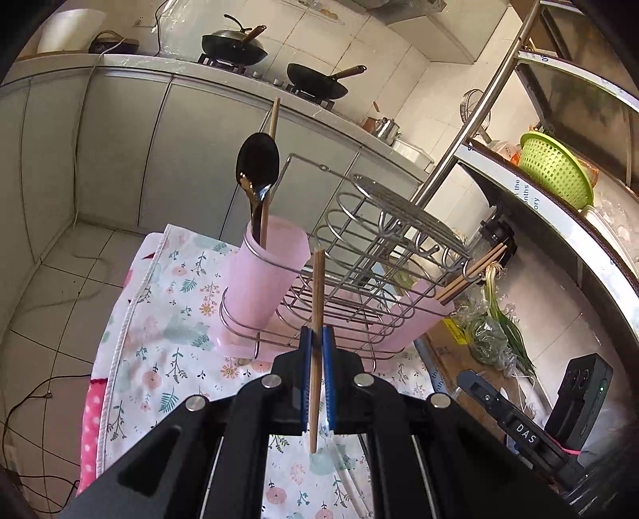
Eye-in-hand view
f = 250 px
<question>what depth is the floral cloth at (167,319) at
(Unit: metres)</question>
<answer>0.255</answer>
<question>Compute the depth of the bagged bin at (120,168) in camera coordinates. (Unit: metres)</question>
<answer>Not in frame</answer>
